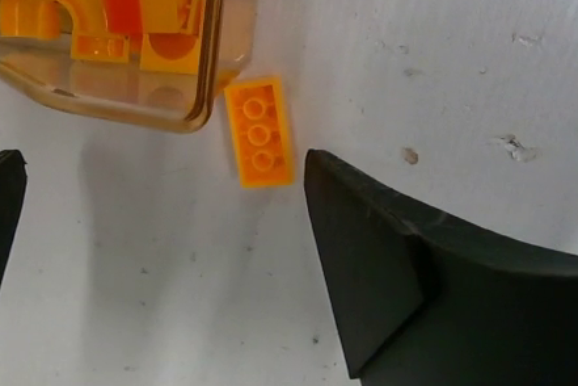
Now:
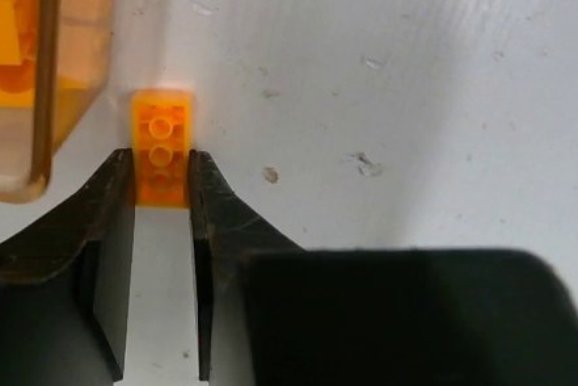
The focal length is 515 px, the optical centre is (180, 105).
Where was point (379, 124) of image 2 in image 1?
[532, 104]
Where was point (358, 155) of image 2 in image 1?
[508, 138]
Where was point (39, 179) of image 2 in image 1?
[203, 112]
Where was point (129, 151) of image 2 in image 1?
moved
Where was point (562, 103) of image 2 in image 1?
out of view
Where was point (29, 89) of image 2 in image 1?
[184, 55]
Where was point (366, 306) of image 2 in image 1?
on the gripper
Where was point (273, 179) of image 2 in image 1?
[412, 160]
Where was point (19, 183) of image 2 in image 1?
[184, 117]
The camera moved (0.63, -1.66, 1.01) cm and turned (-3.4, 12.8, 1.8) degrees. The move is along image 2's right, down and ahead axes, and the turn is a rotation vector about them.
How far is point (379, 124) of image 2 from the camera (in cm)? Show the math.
In image 1: (532, 104)
Lens distortion: small
Corrected for the turn = (532, 104) rotated by (3.4, -12.8, -1.8) degrees = (383, 67)
Shift in y = 67 - 124 = -57 px
Pixels from centre = 67 - 105 = -38 px
Depth = (focal length · move down - pixels from centre · move ahead) / shift = (515 · (-1.66) - (-38) · 1.01) / (-57) = (-854.9 - (-38.38)) / (-57) = -816.52 / (-57) = 14.3 cm
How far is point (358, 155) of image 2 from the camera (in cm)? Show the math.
In image 1: (508, 138)
Lens distortion: small
Corrected for the turn = (508, 138) rotated by (3.4, -12.8, -1.8) degrees = (364, 98)
Shift in y = 98 - 155 = -57 px
Pixels from centre = 98 - 105 = -7 px
Depth = (focal length · move down - pixels from centre · move ahead) / shift = (515 · (-1.66) - (-7) · 1.01) / (-57) = (-854.9 - (-7.07)) / (-57) = -847.83 / (-57) = 14.9 cm
